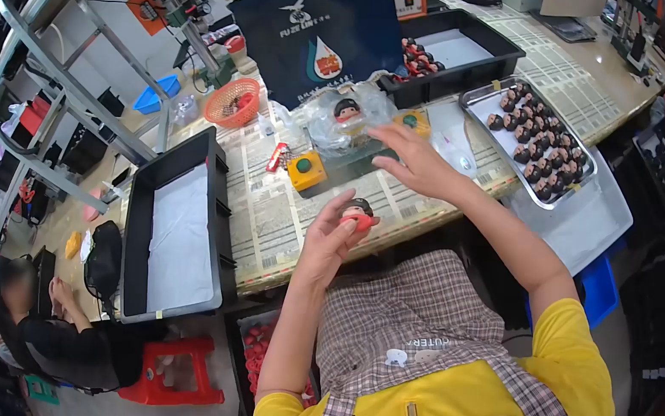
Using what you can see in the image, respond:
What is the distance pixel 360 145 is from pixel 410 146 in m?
0.180

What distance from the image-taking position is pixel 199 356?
1084mm

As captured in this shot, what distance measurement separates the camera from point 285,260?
50.5 cm

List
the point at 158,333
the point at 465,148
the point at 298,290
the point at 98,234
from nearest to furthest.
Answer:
the point at 298,290 → the point at 465,148 → the point at 98,234 → the point at 158,333

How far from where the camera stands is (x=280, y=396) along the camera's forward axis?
334mm

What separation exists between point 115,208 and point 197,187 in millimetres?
472

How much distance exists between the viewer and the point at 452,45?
26.66 inches

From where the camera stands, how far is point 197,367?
1.049 metres

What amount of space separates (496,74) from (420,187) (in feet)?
1.677

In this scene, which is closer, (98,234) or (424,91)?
(424,91)

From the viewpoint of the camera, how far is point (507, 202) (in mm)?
531

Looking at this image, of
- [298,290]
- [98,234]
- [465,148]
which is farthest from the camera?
[98,234]

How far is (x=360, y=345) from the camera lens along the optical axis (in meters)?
0.526

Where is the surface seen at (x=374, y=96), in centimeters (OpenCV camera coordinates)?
(9.2, -23.5, 52.1)

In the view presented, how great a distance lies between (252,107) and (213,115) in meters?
0.158

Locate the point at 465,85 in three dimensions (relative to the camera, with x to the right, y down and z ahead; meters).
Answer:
(0.338, -0.304, 0.550)

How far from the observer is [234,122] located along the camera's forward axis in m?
0.688

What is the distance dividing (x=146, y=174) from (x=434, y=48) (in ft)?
3.172

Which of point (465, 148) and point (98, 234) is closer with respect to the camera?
point (465, 148)

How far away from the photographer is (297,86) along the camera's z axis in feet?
1.037

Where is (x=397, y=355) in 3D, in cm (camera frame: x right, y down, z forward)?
(10.0, 22.3, 35.0)

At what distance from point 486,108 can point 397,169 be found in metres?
0.405
